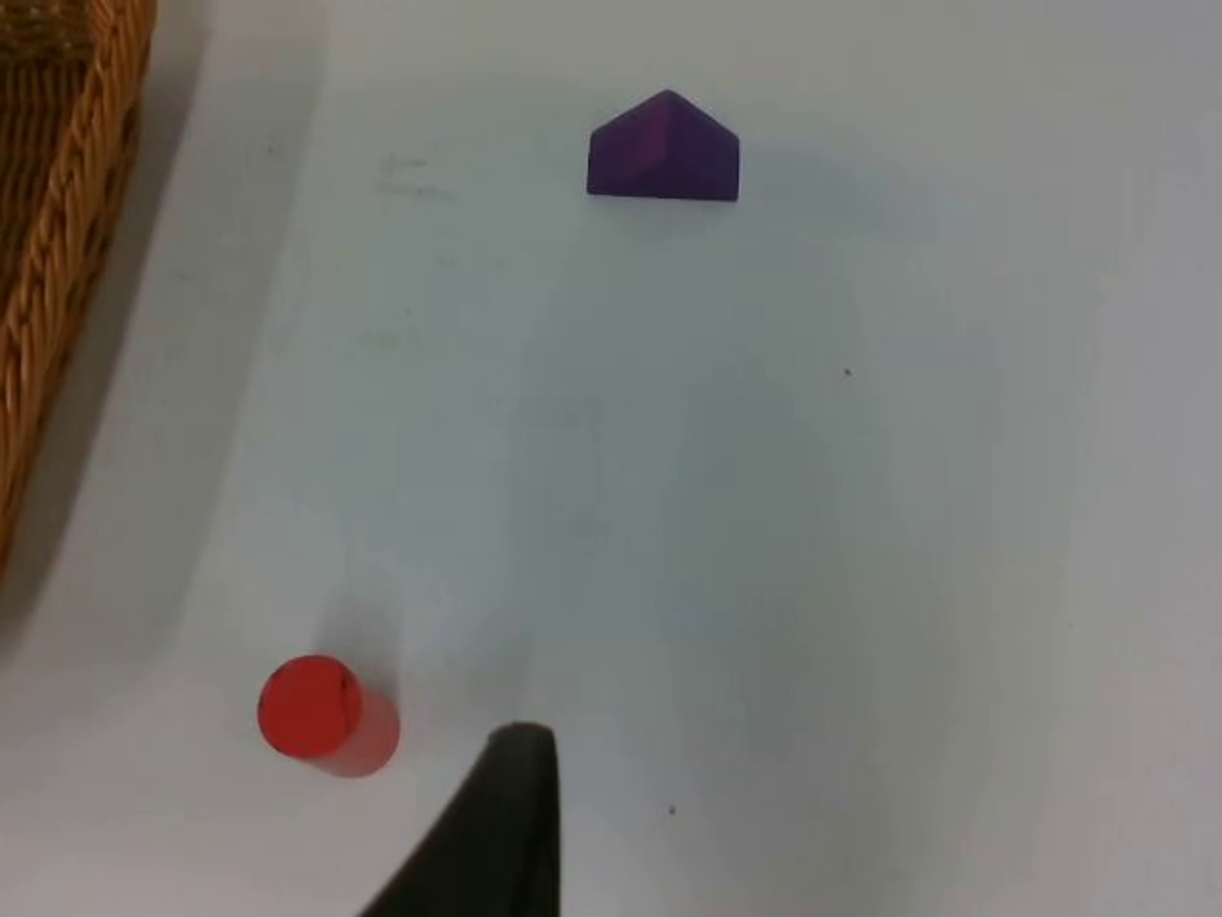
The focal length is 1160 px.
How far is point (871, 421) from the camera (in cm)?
42.4
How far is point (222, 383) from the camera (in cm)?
42.8
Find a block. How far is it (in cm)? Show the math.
Position in the image: (663, 146)
Endpoints: (590, 141), (739, 148)
Size in pixels = √((739 − 590)² + (148 − 141)²) = 149 px
Actual size ≈ 5.8 cm
Distance from the camera = focal length × actual size / size in pixels = 1160 × 5.8 / 149 = 45.2 cm
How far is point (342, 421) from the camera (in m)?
0.422
